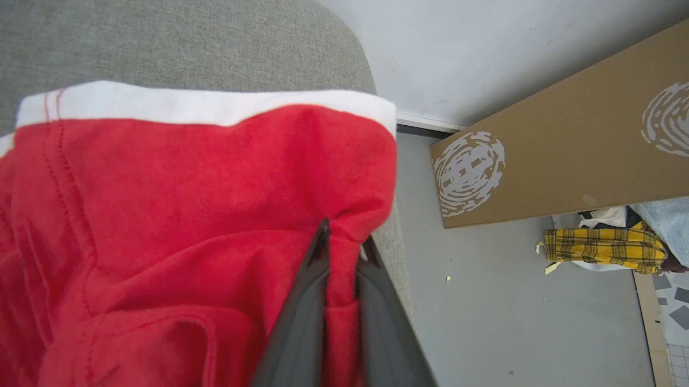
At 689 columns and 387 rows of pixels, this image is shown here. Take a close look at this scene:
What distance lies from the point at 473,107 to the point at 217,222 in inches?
27.76

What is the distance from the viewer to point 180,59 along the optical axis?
0.525 feet

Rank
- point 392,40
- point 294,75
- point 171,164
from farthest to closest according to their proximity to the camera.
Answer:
point 392,40 > point 294,75 > point 171,164

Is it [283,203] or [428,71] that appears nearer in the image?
[283,203]

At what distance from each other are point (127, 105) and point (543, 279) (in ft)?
3.344

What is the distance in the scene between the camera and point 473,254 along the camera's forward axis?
0.697m

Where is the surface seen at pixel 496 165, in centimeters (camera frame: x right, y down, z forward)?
(34.5, -5.9, 59.3)

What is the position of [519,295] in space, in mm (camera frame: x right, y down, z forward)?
(495, 291, 729)

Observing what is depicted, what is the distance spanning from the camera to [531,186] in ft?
1.743

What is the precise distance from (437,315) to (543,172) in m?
0.384

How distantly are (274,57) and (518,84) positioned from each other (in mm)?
618

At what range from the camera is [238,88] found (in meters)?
0.173

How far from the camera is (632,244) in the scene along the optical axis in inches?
24.27

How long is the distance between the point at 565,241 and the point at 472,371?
456 millimetres

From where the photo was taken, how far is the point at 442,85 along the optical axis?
0.558 metres

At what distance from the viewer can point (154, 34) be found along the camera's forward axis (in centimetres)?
15.7

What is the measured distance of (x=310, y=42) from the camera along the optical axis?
221 millimetres

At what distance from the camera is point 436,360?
1.904ft

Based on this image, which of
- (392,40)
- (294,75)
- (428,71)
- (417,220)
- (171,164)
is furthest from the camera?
(417,220)

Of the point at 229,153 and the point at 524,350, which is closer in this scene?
the point at 229,153

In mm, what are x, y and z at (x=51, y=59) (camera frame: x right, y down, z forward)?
(-149, -68, 127)

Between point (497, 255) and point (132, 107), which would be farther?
point (497, 255)
